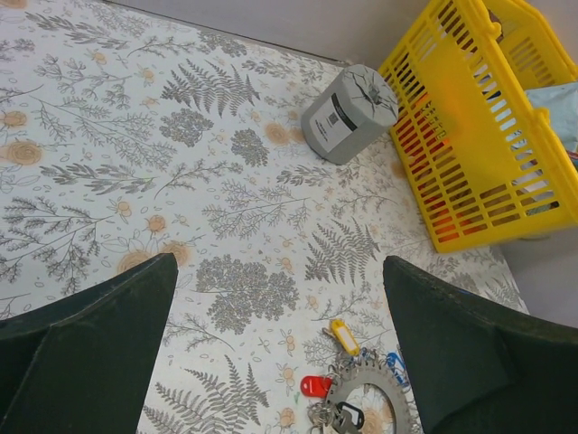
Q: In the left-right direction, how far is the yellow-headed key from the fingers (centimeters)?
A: 7.4 cm to the right
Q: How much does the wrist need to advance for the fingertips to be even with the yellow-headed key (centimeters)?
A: ~9.8 cm
